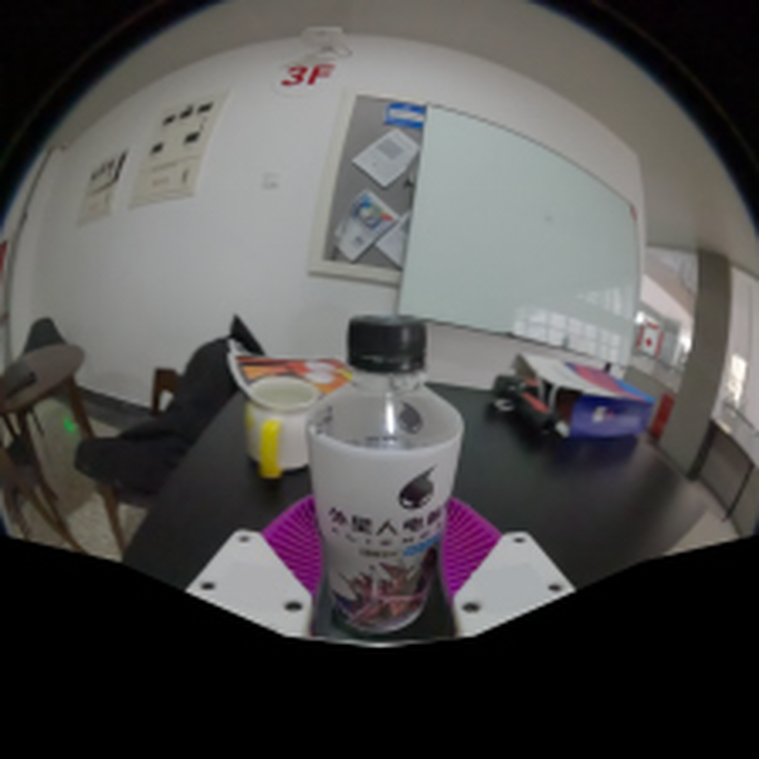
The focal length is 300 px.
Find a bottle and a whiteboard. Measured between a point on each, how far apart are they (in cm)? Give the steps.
Bottle: at (384, 448), depth ≈ 8.8 cm
Whiteboard: at (506, 235), depth ≈ 90.6 cm
Gap in the image plane ≈ 70.1 cm
Depth gap = 90.6 − 8.8 = 81.8 cm
Distance = √(gap in the image plane² + depth gap²) = √(70.1² + 81.8²) = 107.7 cm
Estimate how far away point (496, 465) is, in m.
0.41
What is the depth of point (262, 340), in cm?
138.3
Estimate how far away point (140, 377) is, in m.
1.39
